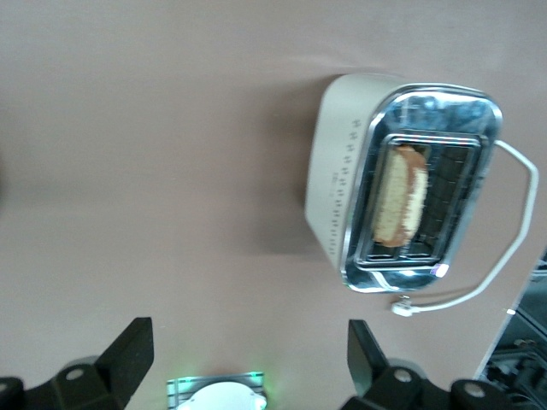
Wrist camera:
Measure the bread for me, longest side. 10.4 cm
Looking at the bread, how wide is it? 4.7 cm
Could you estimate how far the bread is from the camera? 31.9 cm
